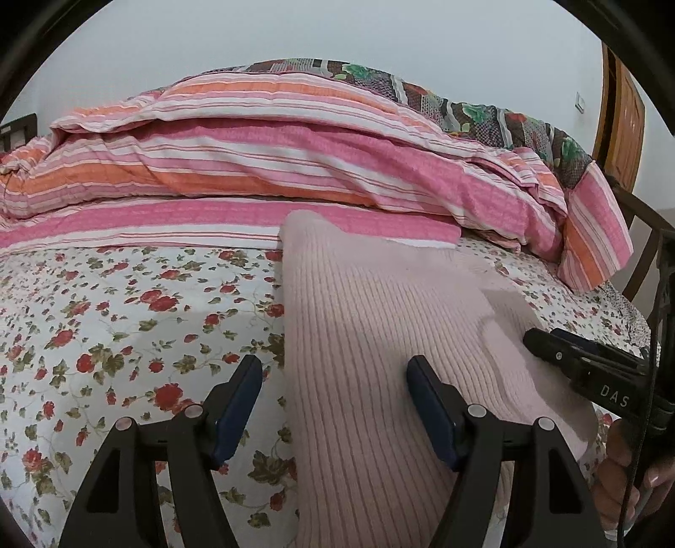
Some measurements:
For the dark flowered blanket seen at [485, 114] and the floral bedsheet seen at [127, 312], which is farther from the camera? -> The dark flowered blanket
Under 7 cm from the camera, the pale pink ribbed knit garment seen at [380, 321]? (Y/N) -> N
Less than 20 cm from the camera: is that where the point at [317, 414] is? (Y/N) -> Y
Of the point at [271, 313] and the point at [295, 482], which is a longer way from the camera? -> The point at [271, 313]
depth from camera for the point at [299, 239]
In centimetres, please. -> Approximately 23.3 cm
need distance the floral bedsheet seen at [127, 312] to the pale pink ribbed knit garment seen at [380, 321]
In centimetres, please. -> Approximately 19.9 cm
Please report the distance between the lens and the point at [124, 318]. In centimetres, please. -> Approximately 15.9 cm
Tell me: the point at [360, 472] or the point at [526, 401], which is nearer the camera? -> The point at [360, 472]
